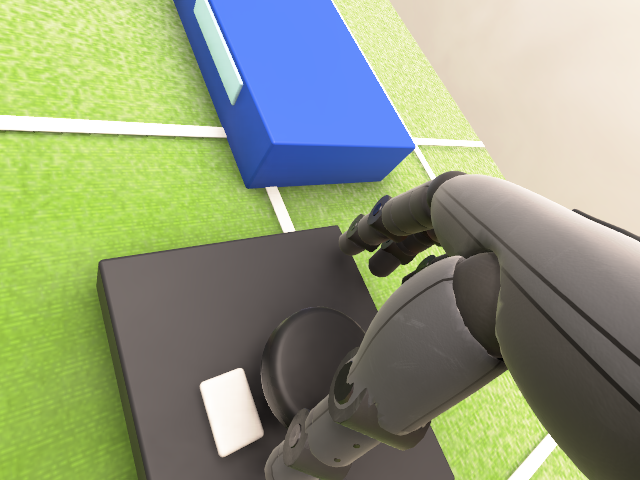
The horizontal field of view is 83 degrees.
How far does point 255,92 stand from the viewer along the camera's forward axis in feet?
0.766

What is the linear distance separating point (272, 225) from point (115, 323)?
0.123m

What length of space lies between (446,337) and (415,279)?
0.017 meters

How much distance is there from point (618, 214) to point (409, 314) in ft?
3.349

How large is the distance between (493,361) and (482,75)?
1.174 m

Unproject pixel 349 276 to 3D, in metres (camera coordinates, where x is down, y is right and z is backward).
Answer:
(0.023, 0.018, -0.226)

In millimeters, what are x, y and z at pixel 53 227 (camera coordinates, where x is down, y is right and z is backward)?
(-6, -135, -184)

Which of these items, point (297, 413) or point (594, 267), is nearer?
point (594, 267)

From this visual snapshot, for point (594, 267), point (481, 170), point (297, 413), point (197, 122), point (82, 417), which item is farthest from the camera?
point (481, 170)

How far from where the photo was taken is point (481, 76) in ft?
3.455

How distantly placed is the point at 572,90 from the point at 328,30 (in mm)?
847

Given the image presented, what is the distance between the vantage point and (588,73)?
0.857 metres

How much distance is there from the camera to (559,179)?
0.934 meters

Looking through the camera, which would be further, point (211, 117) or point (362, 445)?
point (211, 117)

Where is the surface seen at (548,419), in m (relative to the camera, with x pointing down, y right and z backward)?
(0.030, 0.039, -0.062)

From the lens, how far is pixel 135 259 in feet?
0.546

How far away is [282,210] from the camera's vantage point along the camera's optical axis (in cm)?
26.1

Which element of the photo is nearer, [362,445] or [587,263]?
[587,263]

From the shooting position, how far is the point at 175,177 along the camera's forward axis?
233 millimetres

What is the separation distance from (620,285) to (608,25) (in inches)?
42.72

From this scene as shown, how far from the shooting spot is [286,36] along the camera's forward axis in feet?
0.933

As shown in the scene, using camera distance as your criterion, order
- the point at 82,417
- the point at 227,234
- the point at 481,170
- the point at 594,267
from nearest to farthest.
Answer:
the point at 594,267 < the point at 82,417 < the point at 227,234 < the point at 481,170

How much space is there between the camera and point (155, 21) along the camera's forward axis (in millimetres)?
292
